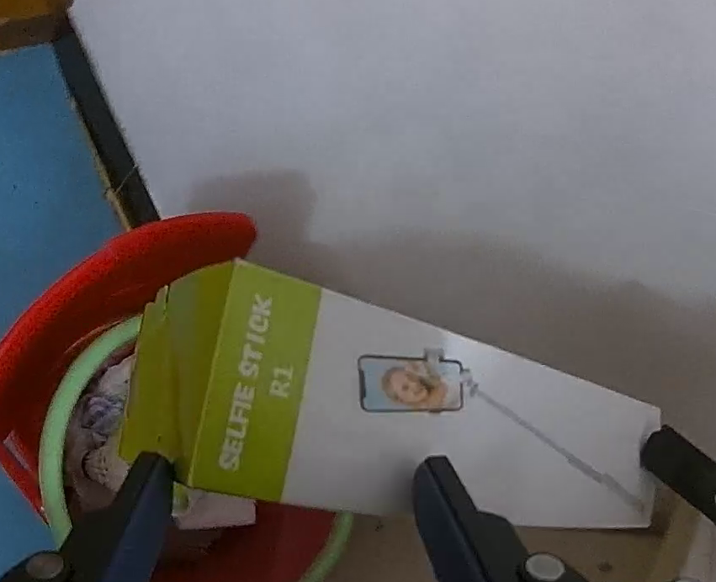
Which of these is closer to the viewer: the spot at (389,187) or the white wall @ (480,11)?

white wall @ (480,11)

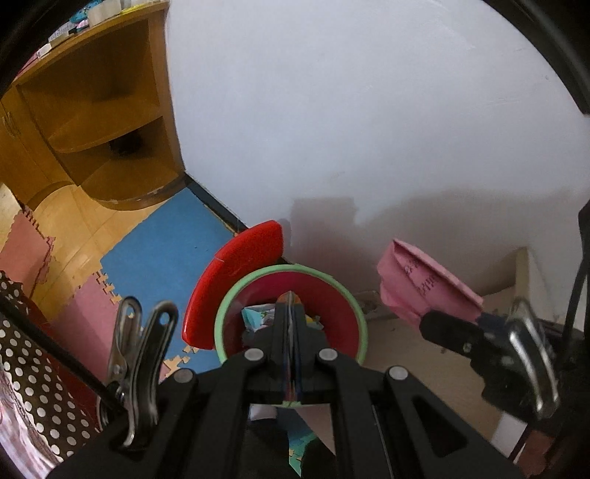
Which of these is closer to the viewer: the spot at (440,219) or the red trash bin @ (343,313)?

spot at (440,219)

